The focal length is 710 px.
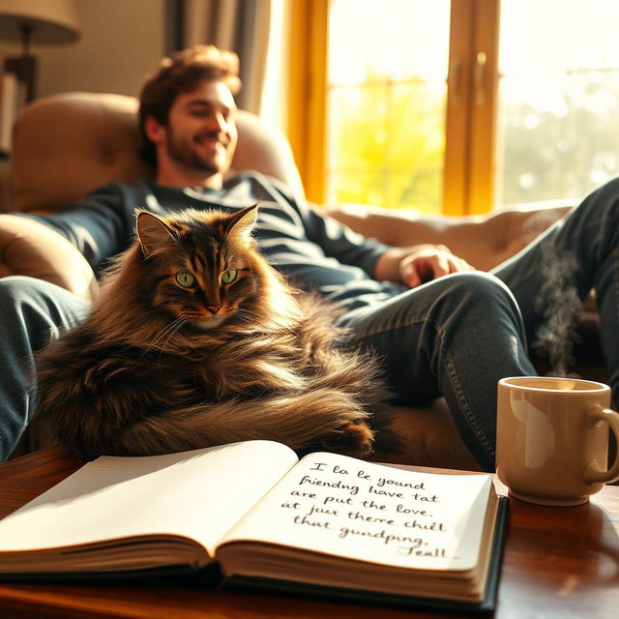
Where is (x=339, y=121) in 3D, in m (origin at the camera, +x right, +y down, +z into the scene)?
(0.14, -0.89, 3.36)

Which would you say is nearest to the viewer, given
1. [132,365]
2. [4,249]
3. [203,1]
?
[132,365]

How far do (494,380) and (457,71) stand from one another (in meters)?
2.21

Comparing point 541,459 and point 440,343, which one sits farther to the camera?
point 440,343

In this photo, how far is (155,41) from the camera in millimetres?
3311

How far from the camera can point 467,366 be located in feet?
3.96

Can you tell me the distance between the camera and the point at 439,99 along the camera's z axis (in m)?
3.14

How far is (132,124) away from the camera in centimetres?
232

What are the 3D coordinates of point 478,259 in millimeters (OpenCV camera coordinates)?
(537, -158, 2248)

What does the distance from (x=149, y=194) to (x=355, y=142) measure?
60.6 inches

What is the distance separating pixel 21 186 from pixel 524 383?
5.96ft

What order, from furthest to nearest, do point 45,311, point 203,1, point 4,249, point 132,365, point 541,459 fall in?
point 203,1, point 4,249, point 45,311, point 132,365, point 541,459

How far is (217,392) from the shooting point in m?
1.01

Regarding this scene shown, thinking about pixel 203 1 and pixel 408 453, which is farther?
pixel 203 1

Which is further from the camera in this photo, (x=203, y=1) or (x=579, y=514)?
(x=203, y=1)

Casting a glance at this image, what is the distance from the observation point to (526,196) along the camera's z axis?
309cm

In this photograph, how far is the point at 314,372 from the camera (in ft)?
3.69

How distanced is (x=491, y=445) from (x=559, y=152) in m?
2.22

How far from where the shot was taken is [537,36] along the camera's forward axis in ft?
9.73

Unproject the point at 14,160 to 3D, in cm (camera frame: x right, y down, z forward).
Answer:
(-92, -47, 220)

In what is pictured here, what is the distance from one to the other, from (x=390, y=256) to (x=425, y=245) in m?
0.26

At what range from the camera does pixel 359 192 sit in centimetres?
338

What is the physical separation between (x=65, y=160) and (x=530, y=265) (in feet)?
4.70
